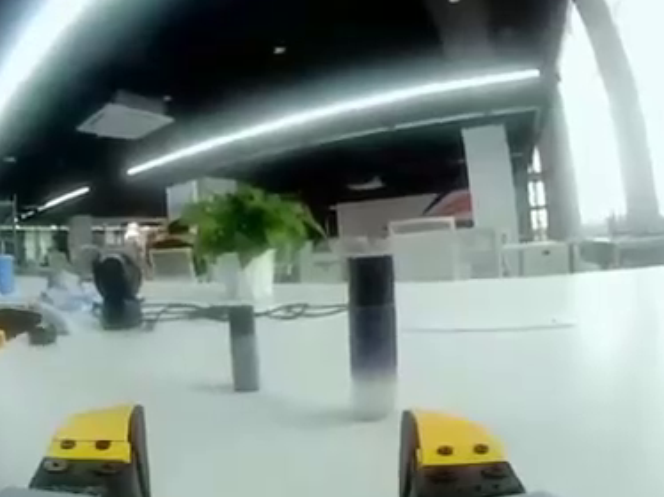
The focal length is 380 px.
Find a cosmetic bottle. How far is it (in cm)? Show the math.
Pixel: (371, 331)
Opposite edges: (348, 337), (396, 336)
Size in pixels = √((396 - 348)² + (337 - 336)²) = 48 px
Real size ≈ 3.5 cm
Depth = focal length × real size / size in pixels = 380 × 3.5 / 48 = 27.7 cm
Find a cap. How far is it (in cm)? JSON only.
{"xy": [244, 348], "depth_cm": 33.4}
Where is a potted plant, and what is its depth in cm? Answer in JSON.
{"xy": [247, 235], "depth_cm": 97.9}
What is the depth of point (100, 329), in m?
0.64
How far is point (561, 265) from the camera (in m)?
2.12
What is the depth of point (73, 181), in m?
5.12
